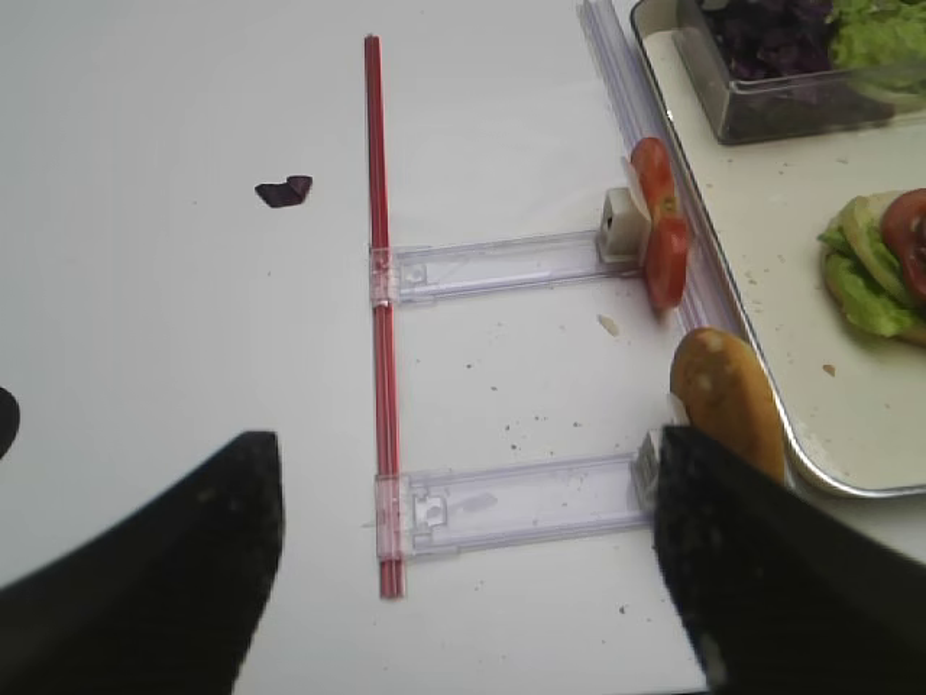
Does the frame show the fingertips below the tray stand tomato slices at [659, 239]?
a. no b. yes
b. yes

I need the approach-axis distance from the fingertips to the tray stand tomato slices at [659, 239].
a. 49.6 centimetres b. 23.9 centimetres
b. 23.9 centimetres

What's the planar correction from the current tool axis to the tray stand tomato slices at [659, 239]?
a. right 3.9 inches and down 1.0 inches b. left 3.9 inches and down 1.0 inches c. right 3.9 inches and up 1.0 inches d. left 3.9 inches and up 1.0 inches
a. right 3.9 inches and down 1.0 inches

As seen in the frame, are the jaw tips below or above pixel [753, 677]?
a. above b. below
a. above

